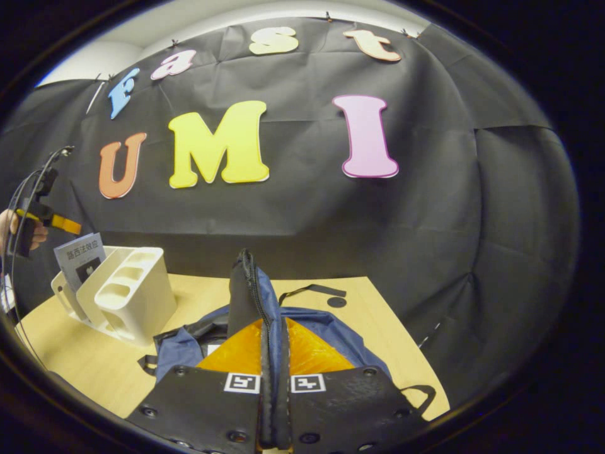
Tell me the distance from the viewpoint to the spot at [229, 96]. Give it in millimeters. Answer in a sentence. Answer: From the lens, the spot at [229, 96] is about 535 mm away.
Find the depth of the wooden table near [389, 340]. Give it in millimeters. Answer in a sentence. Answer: The wooden table near [389, 340] has a depth from the camera of 361 mm.
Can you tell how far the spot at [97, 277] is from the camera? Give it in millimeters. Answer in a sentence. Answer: From the lens, the spot at [97, 277] is about 273 mm away.
